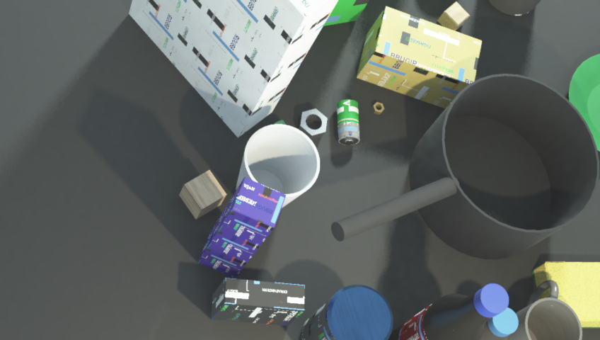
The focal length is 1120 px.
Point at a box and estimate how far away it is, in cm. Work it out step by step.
Position in the image: (242, 227)
Edge pixels: (221, 215), (262, 241)
Apparent span = √((262 − 221)² + (241 − 215)²) = 49 px
True span ≈ 5.0 cm
Depth = focal length × true span / apparent span = 1120 × 5.0 / 49 = 114.3 cm
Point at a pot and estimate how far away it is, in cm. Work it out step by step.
Position in the image: (498, 168)
Edge pixels: (420, 139), (531, 246)
Apparent span = √((531 − 420)² + (246 − 139)²) = 154 px
True span ≈ 18.3 cm
Depth = focal length × true span / apparent span = 1120 × 18.3 / 154 = 133.1 cm
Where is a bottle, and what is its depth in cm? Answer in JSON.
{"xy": [455, 316], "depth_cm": 114.2}
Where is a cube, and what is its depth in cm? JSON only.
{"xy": [453, 17], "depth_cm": 145.8}
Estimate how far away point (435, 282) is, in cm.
134.1
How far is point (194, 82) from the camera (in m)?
1.340
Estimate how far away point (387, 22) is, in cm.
136.9
